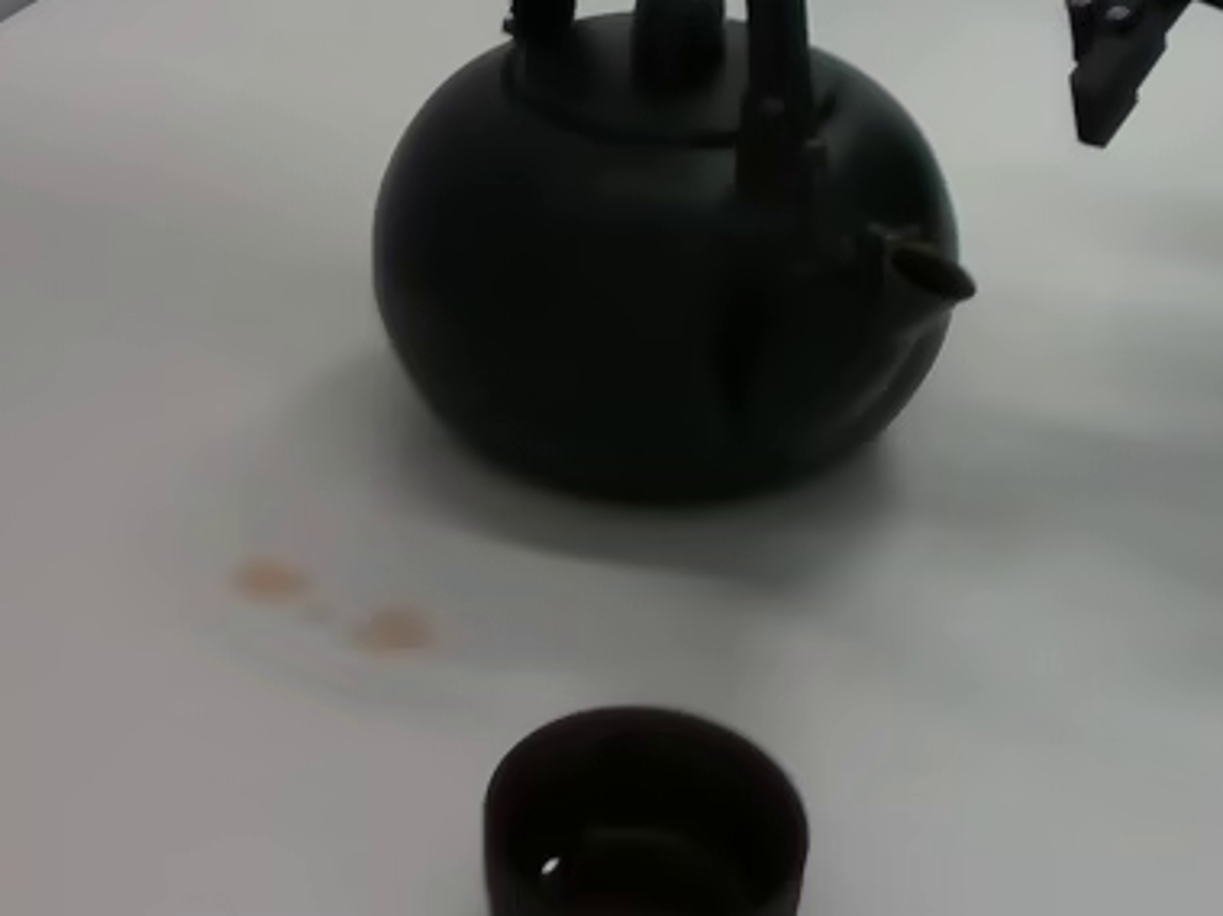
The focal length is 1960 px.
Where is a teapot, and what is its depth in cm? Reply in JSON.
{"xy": [676, 282], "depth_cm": 38.2}
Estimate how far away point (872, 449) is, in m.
0.461
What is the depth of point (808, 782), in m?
0.358
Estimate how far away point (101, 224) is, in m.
0.563
